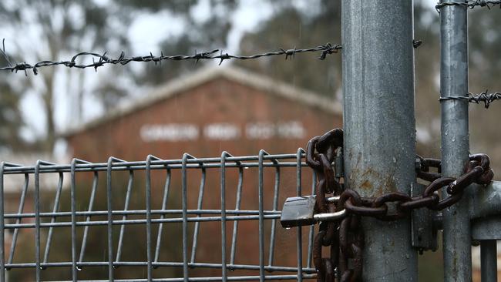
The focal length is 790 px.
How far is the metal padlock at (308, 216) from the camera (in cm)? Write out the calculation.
Opposite edges: (279, 219), (345, 211)
True size ≈ 17.8 cm
Size in the image = √((345 - 279)² + (219 - 211)²) = 66 px
Depth = focal length · true size / size in the image = 790 · 17.8 / 66 = 213.1 cm
